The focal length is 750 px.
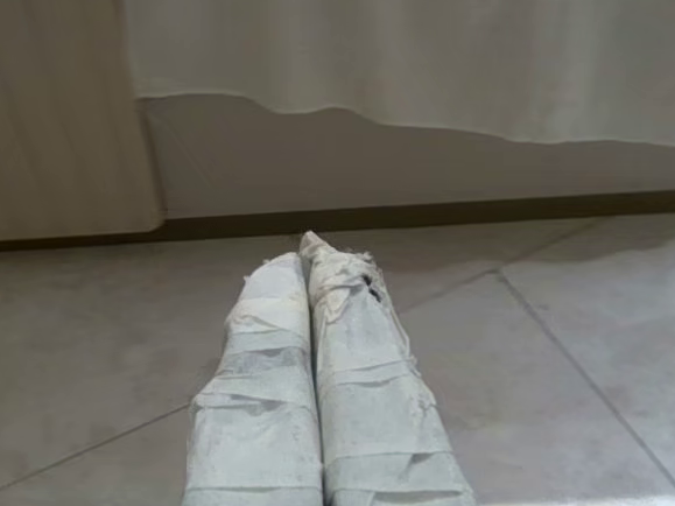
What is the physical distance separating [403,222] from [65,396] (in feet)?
1.504

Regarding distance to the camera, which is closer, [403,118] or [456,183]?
[403,118]

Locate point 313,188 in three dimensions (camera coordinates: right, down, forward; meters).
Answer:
(-0.031, -0.073, 0.878)

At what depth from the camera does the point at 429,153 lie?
85.7 centimetres

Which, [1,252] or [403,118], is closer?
[403,118]

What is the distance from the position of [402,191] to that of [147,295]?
1.073ft

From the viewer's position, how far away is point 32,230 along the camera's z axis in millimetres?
855

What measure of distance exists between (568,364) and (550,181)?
0.218 metres

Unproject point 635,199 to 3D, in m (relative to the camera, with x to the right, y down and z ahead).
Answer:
(0.363, -0.063, 0.979)

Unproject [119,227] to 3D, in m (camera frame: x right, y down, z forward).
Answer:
(-0.259, -0.030, 0.867)

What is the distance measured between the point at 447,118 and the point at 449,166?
0.106 m

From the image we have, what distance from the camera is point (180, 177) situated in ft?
2.727

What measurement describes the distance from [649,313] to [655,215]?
0.156 meters

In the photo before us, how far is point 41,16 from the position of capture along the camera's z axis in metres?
0.638

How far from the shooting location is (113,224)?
2.828 feet

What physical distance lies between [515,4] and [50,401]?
0.609 m

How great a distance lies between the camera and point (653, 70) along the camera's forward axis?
0.759 metres

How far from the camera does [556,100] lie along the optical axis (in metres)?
0.767

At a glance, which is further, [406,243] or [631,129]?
[406,243]

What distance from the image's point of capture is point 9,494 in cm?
71.6

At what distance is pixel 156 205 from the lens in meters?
0.844
